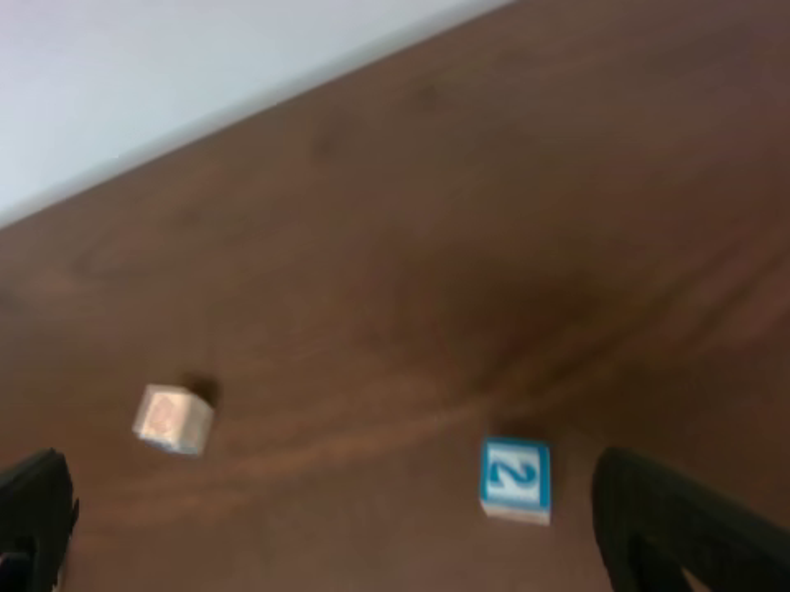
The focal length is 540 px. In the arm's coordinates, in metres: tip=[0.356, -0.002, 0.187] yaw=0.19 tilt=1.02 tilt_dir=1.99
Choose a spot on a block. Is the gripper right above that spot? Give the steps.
Block: pixel (517, 476)
Spot straight below the gripper: (468, 574)
Gap right in the picture ≈ 0.029 m
Gap up in the picture ≈ 0.036 m
Picture right, in the arm's axes = (cos(yaw), sin(yaw)) = (cos(0.19), sin(0.19)) = (0.982, 0.189)
Picture up, in the arm's axes = (-sin(yaw), cos(yaw)) = (-0.189, 0.982)
Move = gap right · picture right + gap up · picture up = 0.029 · (0.982, 0.189) + 0.036 · (-0.189, 0.982) = (0.022, 0.041) m
New position = tip + move = (0.356, -0.002) + (0.022, 0.041) = (0.378, 0.039) m
Length of the move = √(0.022² + 0.041²) = 0.047 m
Lined up (within 0.02 m)? 0.047 ≥ 0.02, so no
